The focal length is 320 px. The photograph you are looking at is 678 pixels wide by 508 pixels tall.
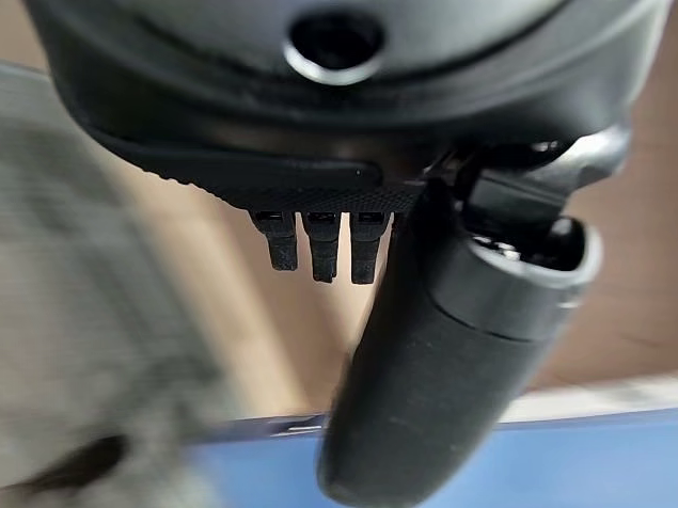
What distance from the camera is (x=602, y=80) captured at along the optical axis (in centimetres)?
4.2

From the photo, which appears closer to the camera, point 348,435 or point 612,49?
point 612,49

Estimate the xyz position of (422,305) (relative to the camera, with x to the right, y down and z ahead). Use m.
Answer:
(0.015, 0.010, 0.058)

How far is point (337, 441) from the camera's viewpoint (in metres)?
0.081

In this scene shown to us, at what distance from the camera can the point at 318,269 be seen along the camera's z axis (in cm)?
19.0

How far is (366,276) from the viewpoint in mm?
182

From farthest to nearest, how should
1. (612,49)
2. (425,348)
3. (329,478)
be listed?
(329,478), (425,348), (612,49)

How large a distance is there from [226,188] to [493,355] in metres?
0.065

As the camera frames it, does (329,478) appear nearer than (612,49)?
No

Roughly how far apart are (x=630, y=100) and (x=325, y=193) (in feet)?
0.206

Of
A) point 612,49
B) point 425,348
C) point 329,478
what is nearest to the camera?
point 612,49

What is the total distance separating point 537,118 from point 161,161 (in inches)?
2.39

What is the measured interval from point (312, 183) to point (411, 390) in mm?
47

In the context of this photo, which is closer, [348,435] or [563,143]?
[563,143]

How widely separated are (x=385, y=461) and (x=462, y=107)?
0.077m

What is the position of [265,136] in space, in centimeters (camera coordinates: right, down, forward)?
(-1.1, -1.8, 5.2)

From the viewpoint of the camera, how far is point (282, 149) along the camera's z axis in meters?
0.055

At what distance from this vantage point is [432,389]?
0.064m

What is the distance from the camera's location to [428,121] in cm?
4.7

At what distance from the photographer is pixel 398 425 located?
70mm

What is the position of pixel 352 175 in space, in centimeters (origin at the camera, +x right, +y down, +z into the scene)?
(0.3, -1.5, 6.2)

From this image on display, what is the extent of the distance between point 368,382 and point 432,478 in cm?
3.1

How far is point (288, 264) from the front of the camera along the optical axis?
0.191 m
